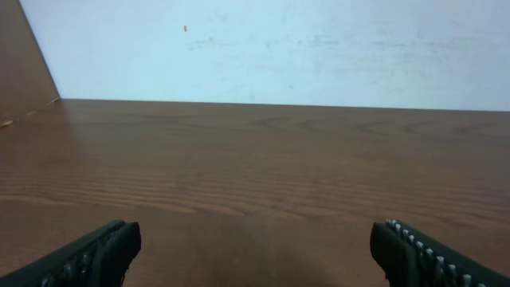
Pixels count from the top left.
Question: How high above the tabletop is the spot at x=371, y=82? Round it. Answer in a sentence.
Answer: The spot at x=371, y=82 is 6 centimeters above the tabletop.

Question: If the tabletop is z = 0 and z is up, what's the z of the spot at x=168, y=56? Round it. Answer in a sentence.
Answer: The spot at x=168, y=56 is 11 centimeters above the tabletop.

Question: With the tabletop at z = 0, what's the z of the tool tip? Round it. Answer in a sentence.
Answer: The fingertips are 17 centimeters off the tabletop.

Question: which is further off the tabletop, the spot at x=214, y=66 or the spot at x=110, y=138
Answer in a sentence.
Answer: The one that's higher is the spot at x=214, y=66.

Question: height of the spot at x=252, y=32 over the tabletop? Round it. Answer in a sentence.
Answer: Relative to the tabletop, the height of the spot at x=252, y=32 is 16 centimeters.

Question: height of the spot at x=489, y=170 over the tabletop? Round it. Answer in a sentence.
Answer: Measured up from the tabletop, the spot at x=489, y=170 is at 0 centimeters.

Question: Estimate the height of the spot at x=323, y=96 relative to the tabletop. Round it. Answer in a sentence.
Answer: Relative to the tabletop, the height of the spot at x=323, y=96 is 2 centimeters.

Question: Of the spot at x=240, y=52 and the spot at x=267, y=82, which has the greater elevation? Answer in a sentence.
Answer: The one that's higher is the spot at x=240, y=52.

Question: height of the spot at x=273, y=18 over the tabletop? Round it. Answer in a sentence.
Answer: The spot at x=273, y=18 is 18 centimeters above the tabletop.

